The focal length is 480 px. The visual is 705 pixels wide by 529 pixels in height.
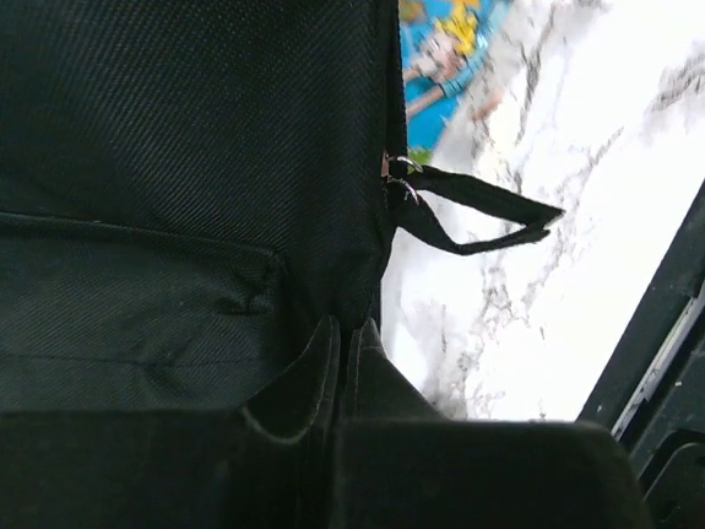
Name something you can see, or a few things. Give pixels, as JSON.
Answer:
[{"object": "thin pull strap", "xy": [478, 212]}]

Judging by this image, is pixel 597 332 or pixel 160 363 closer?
pixel 160 363

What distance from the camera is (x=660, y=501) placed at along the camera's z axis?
0.777ft

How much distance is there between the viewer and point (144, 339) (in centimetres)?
17.5

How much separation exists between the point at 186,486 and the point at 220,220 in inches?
5.30

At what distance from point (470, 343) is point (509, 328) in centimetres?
1.8

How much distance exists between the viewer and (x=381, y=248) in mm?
137

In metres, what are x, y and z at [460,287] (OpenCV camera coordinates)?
(0.046, 0.010, 0.204)

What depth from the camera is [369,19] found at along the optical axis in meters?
0.117

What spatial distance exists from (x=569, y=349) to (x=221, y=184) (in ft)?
0.541

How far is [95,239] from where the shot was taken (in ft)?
0.572

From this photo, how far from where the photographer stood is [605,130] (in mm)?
175

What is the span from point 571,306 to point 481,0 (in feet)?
0.424

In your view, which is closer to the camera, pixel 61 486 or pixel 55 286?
pixel 61 486

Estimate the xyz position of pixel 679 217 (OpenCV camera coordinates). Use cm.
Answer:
(13.1, -1.9, 18.6)

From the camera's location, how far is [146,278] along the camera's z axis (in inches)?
6.67

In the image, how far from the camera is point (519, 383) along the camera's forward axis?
0.222m
